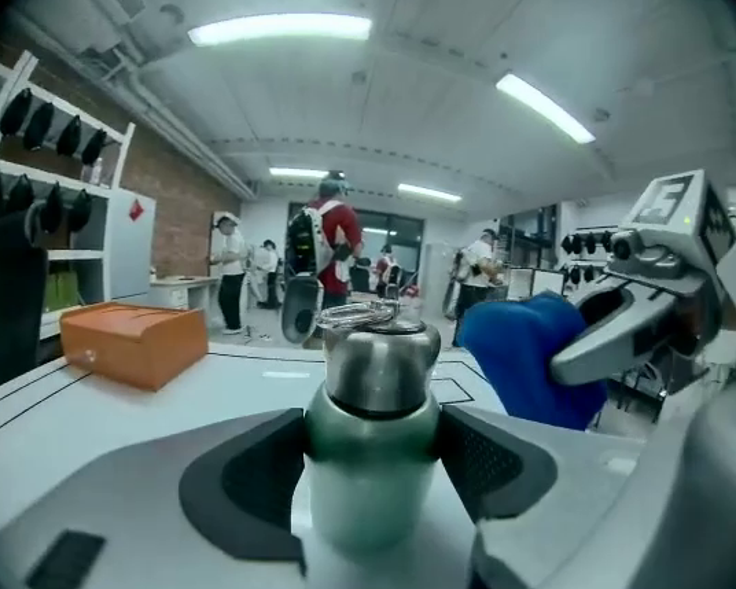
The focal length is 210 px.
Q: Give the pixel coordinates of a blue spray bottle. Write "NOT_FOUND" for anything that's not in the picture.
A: NOT_FOUND
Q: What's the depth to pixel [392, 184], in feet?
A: 13.5 ft
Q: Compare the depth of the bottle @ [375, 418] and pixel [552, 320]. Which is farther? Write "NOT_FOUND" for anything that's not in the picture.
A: pixel [552, 320]
